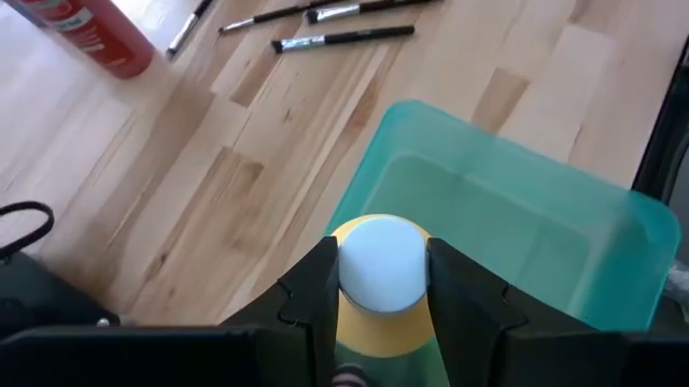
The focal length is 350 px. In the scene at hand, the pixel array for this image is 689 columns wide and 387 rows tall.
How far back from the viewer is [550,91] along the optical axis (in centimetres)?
29.7

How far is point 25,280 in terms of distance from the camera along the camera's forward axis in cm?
26.9

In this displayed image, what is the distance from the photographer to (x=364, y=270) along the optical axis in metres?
0.10

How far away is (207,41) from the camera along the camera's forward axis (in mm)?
338

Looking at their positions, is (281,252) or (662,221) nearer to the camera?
(662,221)

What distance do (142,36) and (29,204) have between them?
182mm

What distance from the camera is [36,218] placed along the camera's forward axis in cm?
30.6

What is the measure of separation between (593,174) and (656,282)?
108 millimetres

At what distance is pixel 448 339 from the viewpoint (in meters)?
0.08

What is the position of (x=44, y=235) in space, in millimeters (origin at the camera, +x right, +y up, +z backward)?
(-262, -34, -298)

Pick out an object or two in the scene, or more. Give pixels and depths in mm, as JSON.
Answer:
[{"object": "teal bin", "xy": [507, 194], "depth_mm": 278}]

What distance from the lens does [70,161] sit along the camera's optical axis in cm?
31.8

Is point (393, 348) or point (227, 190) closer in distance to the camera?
point (393, 348)

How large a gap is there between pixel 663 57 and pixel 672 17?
4.1cm

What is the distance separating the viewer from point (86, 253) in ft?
0.97

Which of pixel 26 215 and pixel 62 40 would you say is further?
pixel 62 40

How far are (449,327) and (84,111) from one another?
1.274 ft

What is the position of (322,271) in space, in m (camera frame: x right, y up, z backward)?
(-0.006, -0.017, -0.081)
